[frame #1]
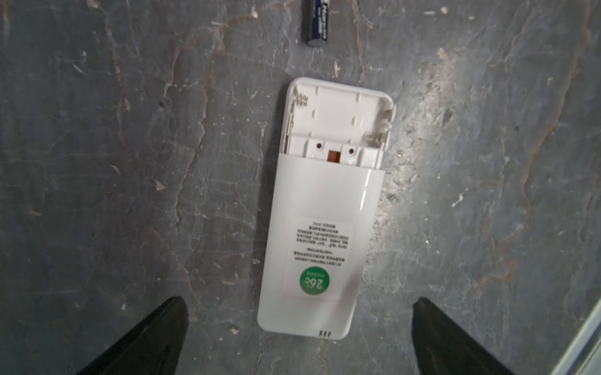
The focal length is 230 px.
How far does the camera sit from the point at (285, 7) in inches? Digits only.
4.4
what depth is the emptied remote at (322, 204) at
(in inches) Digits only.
4.4
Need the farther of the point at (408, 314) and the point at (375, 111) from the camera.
point at (408, 314)
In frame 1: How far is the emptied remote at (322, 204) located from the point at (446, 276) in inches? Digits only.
3.8
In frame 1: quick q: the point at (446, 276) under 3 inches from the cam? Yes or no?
no
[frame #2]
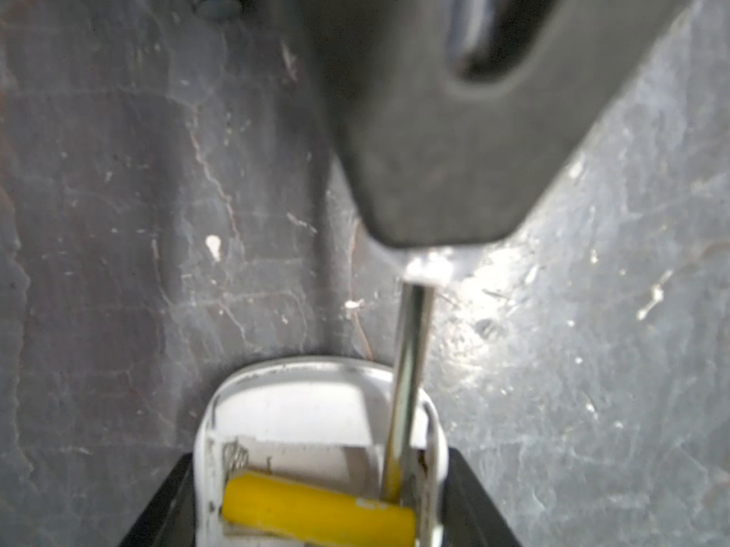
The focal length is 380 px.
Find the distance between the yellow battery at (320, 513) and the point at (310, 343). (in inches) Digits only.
1.3
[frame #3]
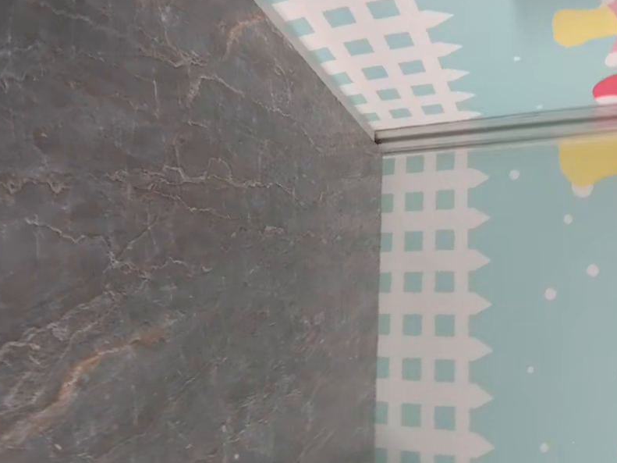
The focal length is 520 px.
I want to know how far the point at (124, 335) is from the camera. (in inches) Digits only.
13.0
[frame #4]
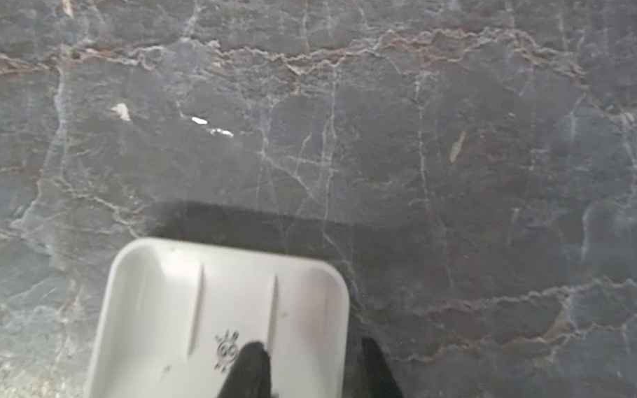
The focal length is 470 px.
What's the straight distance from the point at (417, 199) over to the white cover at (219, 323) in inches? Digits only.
2.2
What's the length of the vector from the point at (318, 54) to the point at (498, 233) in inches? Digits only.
2.4
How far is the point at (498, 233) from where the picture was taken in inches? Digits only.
4.8
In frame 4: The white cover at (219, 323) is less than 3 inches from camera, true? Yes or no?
no
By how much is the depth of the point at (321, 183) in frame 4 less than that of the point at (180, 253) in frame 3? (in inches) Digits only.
10.0
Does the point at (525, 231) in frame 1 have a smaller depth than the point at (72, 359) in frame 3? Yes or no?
yes
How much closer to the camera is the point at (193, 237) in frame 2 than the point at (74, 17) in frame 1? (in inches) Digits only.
1.0
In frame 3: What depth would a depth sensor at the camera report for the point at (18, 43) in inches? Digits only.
10.7
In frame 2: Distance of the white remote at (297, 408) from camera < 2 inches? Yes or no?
no
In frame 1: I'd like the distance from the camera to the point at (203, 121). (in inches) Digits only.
4.7
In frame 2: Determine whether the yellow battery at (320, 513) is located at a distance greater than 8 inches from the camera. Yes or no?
no
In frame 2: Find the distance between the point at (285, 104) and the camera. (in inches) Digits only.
3.0
